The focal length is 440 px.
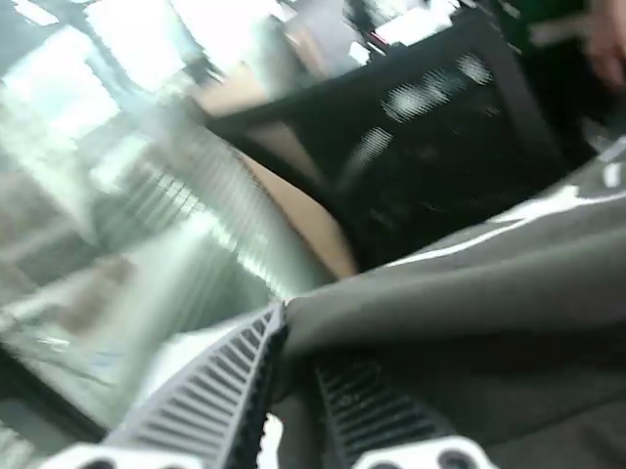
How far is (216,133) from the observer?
64.4 centimetres

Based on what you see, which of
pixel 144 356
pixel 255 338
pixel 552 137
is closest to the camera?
pixel 255 338

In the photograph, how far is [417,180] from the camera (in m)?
0.631

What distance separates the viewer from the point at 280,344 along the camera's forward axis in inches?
4.70

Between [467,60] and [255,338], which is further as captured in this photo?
[467,60]

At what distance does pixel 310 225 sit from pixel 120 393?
0.554m

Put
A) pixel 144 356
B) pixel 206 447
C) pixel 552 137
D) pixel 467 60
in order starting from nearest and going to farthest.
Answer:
1. pixel 206 447
2. pixel 467 60
3. pixel 552 137
4. pixel 144 356

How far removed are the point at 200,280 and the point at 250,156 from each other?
344mm

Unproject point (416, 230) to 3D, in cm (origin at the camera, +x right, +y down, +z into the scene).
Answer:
(16.5, -0.8, 71.3)

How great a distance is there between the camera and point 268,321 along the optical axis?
122 mm

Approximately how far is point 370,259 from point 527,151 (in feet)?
1.173

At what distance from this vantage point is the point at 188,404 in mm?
89

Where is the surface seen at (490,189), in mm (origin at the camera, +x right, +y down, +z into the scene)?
(236, -61, 594)

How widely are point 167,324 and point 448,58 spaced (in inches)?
24.95

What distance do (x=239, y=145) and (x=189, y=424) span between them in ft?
1.958

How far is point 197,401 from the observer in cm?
9.0

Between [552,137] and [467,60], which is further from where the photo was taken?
[552,137]

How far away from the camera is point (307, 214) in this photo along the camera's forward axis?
1032 mm

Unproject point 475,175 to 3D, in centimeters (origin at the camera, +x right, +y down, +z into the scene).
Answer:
(21.4, -7.9, 58.5)

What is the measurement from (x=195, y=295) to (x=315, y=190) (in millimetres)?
345

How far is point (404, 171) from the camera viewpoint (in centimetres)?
62.7

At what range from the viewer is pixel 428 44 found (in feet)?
1.410

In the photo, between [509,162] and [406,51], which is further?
[509,162]
